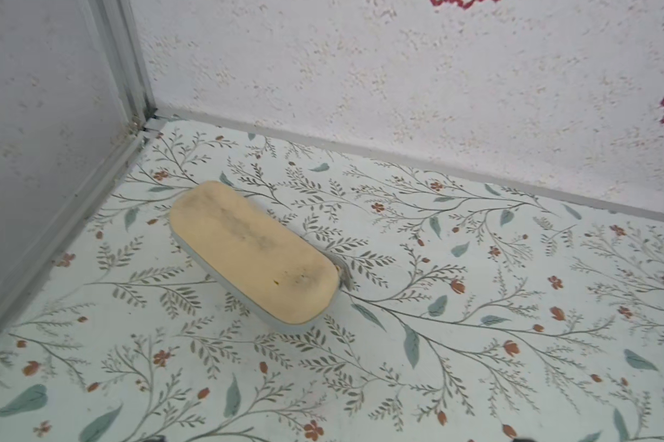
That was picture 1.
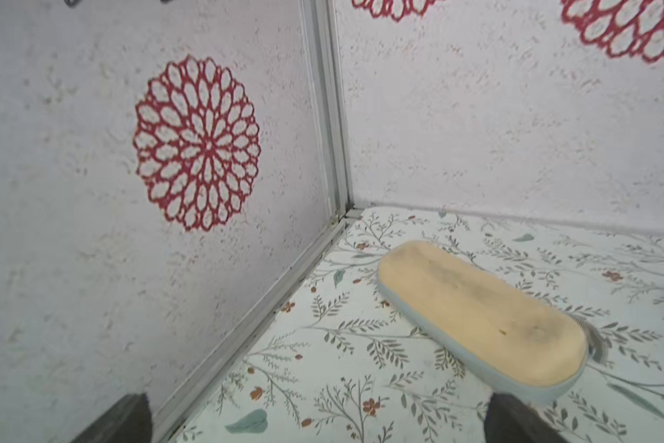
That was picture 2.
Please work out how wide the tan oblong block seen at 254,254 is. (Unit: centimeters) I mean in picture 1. 7.5 centimetres or so.
